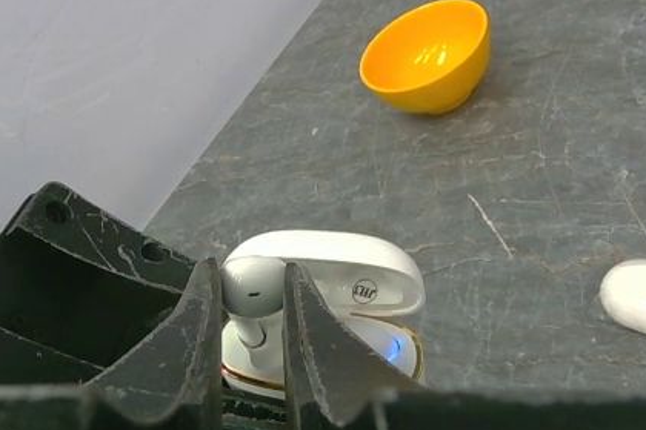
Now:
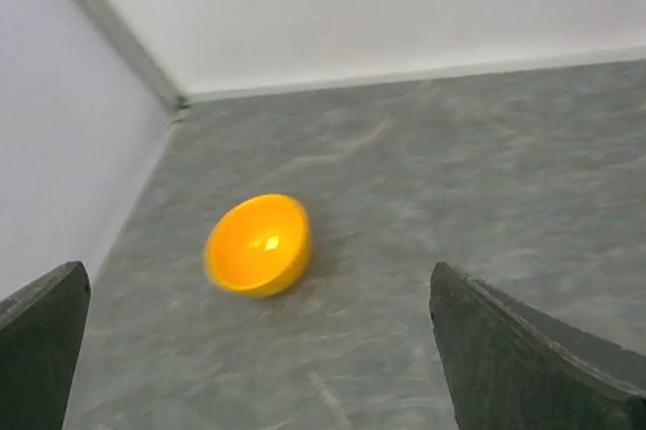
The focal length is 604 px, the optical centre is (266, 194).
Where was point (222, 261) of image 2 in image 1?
[377, 71]
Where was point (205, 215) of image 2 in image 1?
[363, 47]
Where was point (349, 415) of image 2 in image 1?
[514, 240]
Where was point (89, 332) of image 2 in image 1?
[221, 157]
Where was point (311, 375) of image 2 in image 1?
[470, 198]
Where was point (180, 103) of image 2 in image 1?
out of view
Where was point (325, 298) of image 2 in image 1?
[498, 120]
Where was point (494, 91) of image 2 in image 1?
out of view
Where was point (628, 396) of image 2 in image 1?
on the gripper
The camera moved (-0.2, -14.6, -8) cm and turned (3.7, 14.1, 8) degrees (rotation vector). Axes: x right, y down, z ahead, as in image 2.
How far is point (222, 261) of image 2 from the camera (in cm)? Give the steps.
Same point in image 1: (377, 71)
Lens distortion: small
With the camera's turn undone = (377, 71) rotated by (-3.7, -14.1, -8) degrees = (212, 109)
Shift in y = 109 − 261 = -152 px
Pixels from centre = 109 − 194 = -85 px
Depth = (focal length × move down − pixels from centre × move ahead) / shift = (604 × (-14.6) − (-85) × (-8)) / (-152) = (-8818.4 − 680) / (-152) = -9498.4 / (-152) = 62.5 cm
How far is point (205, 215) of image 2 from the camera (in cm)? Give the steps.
Same point in image 1: (363, 47)
Lens distortion: small
With the camera's turn undone = (363, 47) rotated by (-3.7, -14.1, -8) degrees = (195, 87)
Shift in y = 87 − 215 = -128 px
Pixels from centre = 87 − 194 = -107 px
Depth = (focal length × move down − pixels from centre × move ahead) / shift = (604 × (-14.6) − (-107) × (-8)) / (-128) = (-8818.4 − 856) / (-128) = -9674.4 / (-128) = 75.6 cm
